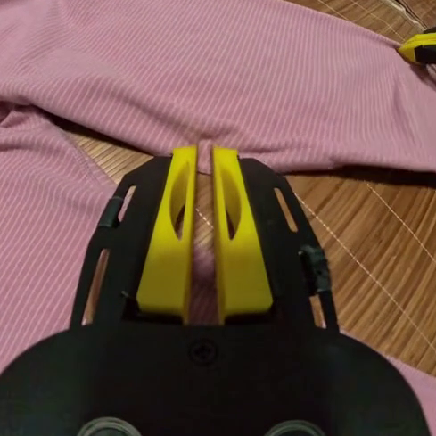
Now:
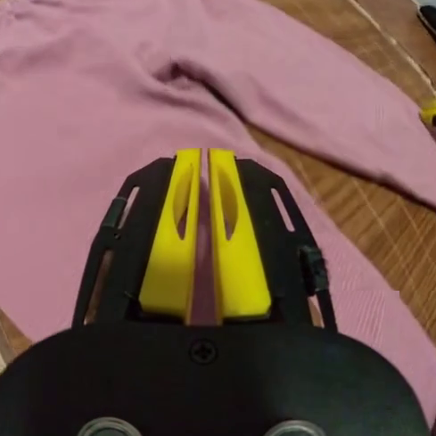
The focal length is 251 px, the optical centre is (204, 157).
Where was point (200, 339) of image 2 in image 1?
on the gripper
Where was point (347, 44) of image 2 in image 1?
out of view
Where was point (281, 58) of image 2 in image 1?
[160, 34]
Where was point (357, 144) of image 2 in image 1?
[290, 127]
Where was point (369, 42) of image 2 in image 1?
out of view
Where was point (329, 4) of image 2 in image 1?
out of view
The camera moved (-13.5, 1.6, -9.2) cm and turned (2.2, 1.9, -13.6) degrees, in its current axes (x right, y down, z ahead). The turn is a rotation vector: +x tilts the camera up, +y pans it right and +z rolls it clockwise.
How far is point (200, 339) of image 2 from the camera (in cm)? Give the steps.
Match in image 1: it moves with the camera, so can't triangulate
Depth: about 4.9 cm
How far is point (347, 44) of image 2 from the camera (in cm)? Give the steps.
Match in image 1: out of view, so can't triangulate
Depth: about 42.4 cm
